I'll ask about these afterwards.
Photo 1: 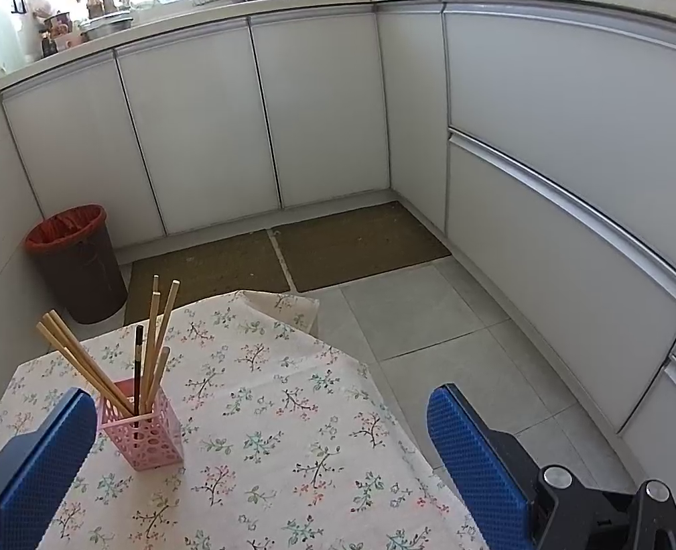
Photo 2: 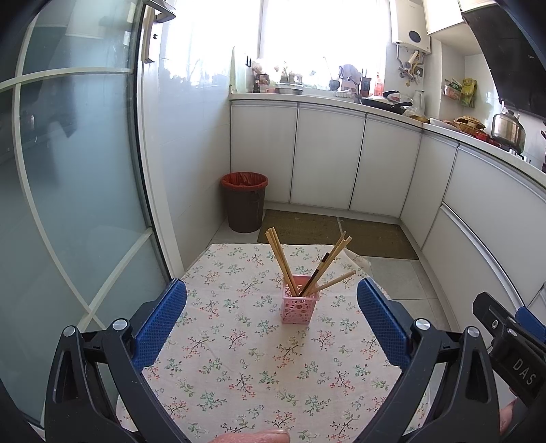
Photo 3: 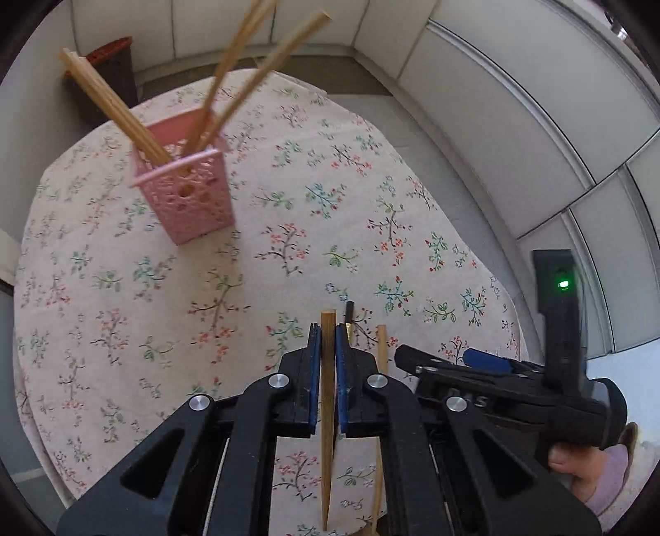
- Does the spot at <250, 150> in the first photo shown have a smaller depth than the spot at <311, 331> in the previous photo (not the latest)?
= no
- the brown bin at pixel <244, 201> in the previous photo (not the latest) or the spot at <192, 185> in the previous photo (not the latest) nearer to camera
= spot at <192, 185> in the previous photo (not the latest)
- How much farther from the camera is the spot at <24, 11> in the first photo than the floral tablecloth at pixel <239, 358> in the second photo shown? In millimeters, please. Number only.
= 613
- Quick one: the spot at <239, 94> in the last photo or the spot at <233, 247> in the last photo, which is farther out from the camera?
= spot at <233, 247> in the last photo
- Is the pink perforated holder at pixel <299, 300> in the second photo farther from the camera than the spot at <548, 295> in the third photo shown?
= yes
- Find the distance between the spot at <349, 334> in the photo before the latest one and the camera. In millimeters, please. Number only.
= 430
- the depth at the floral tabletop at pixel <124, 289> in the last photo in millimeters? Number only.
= 190
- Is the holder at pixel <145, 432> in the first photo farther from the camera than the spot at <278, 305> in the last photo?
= yes
